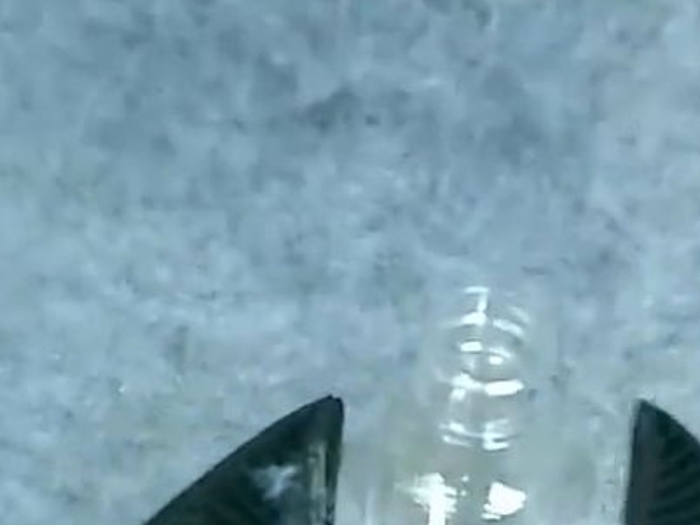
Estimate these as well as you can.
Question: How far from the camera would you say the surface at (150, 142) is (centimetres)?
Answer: About 12.6 centimetres.

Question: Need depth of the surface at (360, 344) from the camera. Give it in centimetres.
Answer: Maybe 13.8 centimetres.

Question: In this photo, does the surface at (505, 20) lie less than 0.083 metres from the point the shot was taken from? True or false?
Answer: false

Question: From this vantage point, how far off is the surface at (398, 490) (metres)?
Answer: The camera is 0.147 metres from the surface at (398, 490).

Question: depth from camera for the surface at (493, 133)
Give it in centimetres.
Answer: It's 11.3 centimetres away.

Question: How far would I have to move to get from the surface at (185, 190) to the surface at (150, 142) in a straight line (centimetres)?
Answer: Around 0.9 centimetres.

